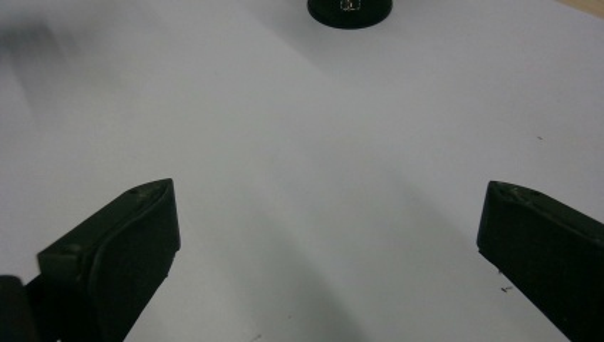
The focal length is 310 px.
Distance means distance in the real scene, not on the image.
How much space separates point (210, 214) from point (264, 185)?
1.51 inches

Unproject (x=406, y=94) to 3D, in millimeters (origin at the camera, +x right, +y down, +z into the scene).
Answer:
(82, -59, 237)

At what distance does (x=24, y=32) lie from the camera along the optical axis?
314 millimetres

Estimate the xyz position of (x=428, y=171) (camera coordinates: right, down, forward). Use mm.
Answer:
(83, 0, 200)

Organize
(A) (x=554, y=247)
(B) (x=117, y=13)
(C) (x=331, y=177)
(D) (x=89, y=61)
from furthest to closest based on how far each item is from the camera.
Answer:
1. (B) (x=117, y=13)
2. (D) (x=89, y=61)
3. (C) (x=331, y=177)
4. (A) (x=554, y=247)

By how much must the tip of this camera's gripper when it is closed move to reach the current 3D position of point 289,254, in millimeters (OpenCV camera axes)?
(-15, 39, 65)

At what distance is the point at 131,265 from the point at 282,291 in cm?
11.4

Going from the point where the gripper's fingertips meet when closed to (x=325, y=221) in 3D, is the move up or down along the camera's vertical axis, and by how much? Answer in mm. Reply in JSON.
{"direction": "down", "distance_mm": 22}

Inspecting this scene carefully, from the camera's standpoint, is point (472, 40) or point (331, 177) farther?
point (472, 40)

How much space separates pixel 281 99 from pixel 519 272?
0.649ft

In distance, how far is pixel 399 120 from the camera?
224 mm

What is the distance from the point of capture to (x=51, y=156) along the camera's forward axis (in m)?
0.225

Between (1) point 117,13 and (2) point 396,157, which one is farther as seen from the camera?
(1) point 117,13

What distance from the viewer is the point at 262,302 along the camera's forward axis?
16.4 centimetres

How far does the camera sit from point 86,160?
22.1 centimetres

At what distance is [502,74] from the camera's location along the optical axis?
0.795 ft

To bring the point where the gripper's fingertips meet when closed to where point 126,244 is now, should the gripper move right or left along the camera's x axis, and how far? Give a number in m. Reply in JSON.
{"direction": "left", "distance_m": 0.045}

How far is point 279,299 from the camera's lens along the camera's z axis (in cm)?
16.4

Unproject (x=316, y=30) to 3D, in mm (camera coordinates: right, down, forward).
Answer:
(15, -132, 289)

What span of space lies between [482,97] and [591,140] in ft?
0.237

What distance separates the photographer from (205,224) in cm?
19.0

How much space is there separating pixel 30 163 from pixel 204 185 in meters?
0.134

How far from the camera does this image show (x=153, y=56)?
0.927 ft

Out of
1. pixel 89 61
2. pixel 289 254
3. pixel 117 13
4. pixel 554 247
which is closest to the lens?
pixel 554 247

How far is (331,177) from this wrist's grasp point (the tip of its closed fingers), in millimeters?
91

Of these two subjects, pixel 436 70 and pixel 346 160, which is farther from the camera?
pixel 436 70

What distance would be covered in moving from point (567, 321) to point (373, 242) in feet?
0.369
